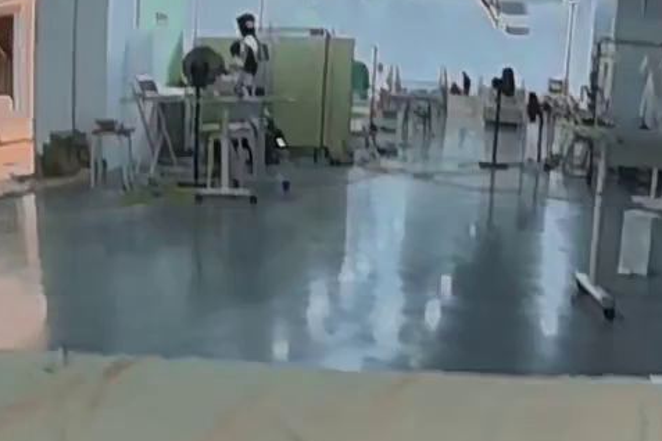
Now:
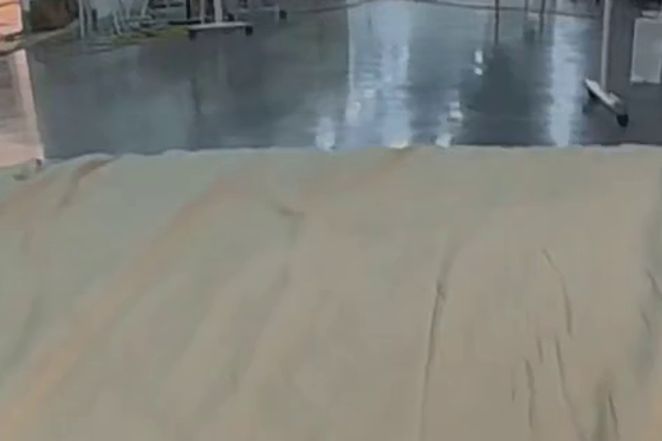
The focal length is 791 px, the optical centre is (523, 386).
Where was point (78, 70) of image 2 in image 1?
[85, 222]
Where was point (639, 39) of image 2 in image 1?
[627, 230]
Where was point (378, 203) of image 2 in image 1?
[384, 437]
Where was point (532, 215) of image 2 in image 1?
out of view
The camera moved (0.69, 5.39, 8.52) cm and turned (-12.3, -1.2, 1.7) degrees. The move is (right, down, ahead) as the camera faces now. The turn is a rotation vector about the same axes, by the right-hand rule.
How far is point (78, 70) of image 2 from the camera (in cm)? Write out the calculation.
Match in image 1: (85, 222)
Lens distortion: too large to triangulate
Depth ≈ 426.9 cm
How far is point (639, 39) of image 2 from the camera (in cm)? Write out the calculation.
Match in image 1: (627, 230)
Lens distortion: too large to triangulate
Depth ≈ 351.3 cm
